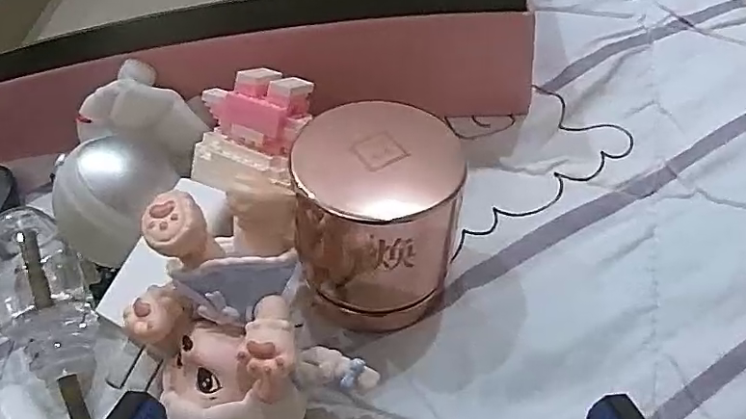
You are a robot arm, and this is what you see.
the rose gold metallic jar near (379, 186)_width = 4.0 cm
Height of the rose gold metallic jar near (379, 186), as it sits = 4.7 cm
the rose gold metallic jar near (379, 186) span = 6.5 cm
